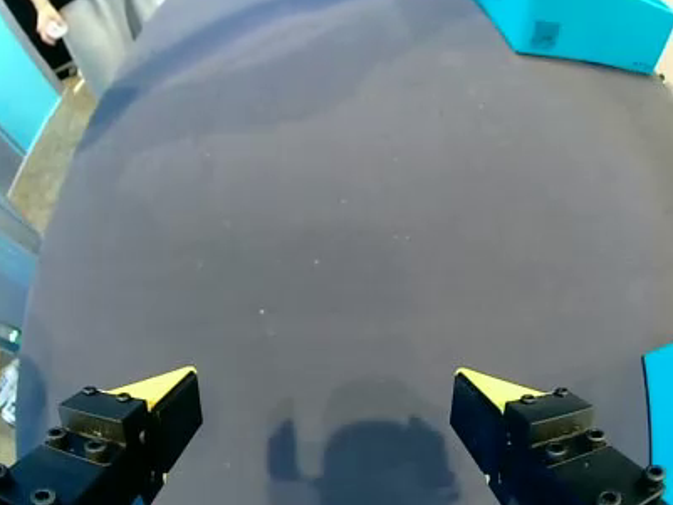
### So how far away from us is the dark table at (323, 168) in this picture?
[A] 0.654 m
[B] 0.464 m
[C] 0.234 m
[D] 0.330 m
[D] 0.330 m

### I want to know how far the spot at (615, 240) is from the camera.
[A] 0.570 m
[B] 0.058 m
[C] 0.267 m
[D] 0.125 m
[C] 0.267 m

### Depth check: which is nearer the camera, the spot at (504, 480) or the spot at (121, 103)?
[A] the spot at (504, 480)
[B] the spot at (121, 103)
[A] the spot at (504, 480)

### Could you tell me how far apart the dark table at (323, 168) and the spot at (121, 103) really are?
[A] 0.096 m
[B] 0.149 m
[C] 0.360 m
[D] 0.232 m
[C] 0.360 m

### Which sits in front relative to the camera, the spot at (427, 239) or the spot at (271, 7)?
[A] the spot at (427, 239)
[B] the spot at (271, 7)
[A] the spot at (427, 239)

### I want the one farther from the camera, the spot at (442, 287) or the spot at (425, 492).
[A] the spot at (442, 287)
[B] the spot at (425, 492)
[A] the spot at (442, 287)

### Distance, the spot at (271, 7) to the spot at (427, 239)?
[A] 0.725 m
[B] 0.499 m
[B] 0.499 m

